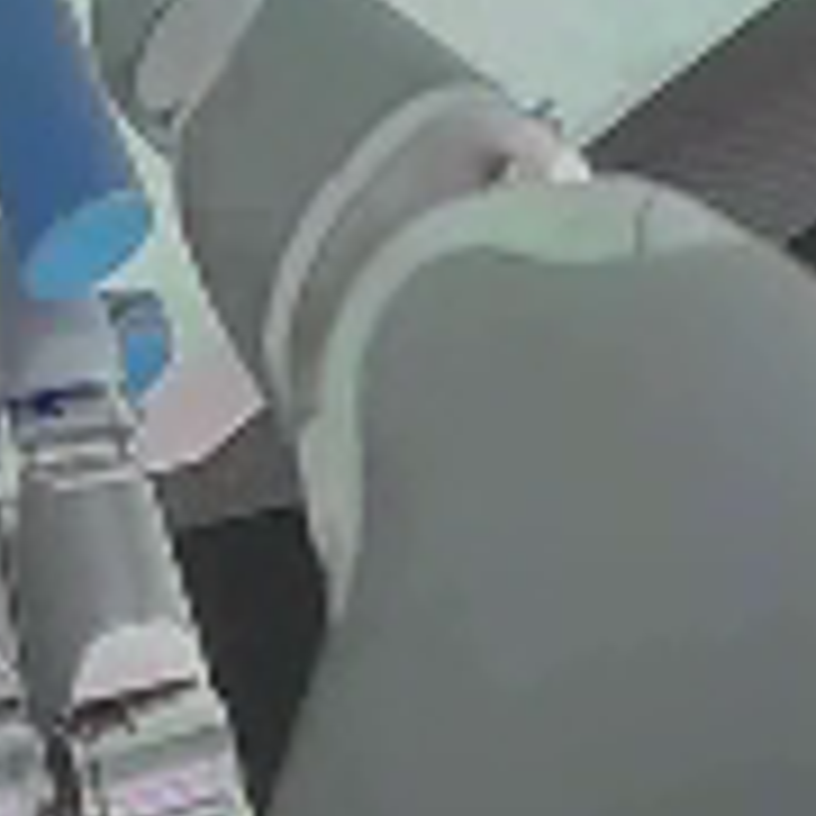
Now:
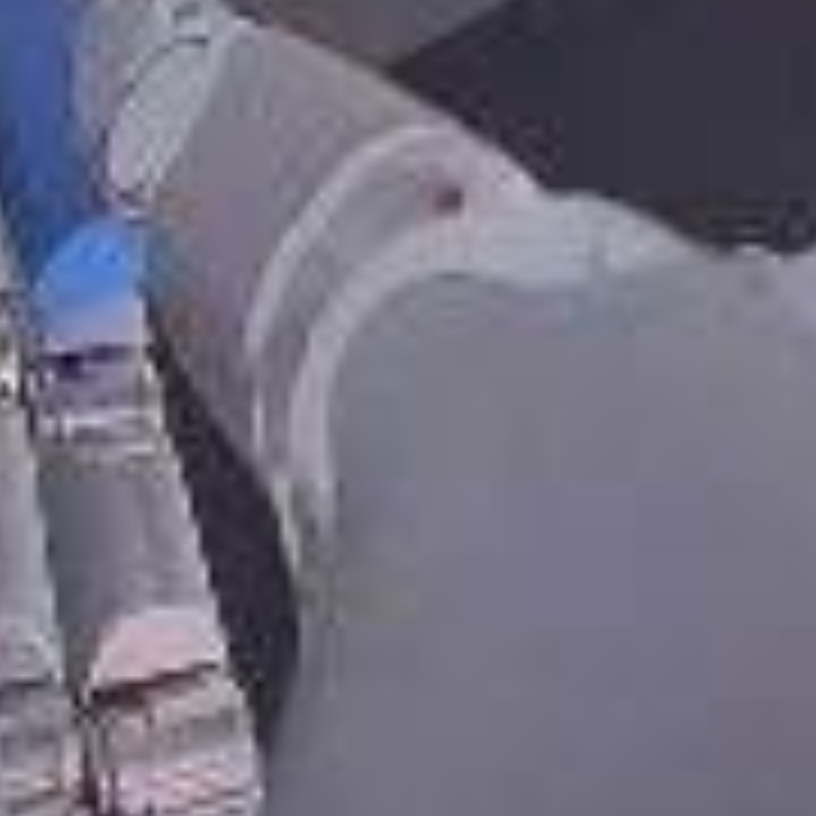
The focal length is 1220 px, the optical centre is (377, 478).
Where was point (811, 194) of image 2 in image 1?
out of view
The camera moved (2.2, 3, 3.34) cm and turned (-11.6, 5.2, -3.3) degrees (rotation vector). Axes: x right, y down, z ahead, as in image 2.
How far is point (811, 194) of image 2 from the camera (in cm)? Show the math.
Match in image 1: out of view, so can't triangulate
Depth: about 75.6 cm
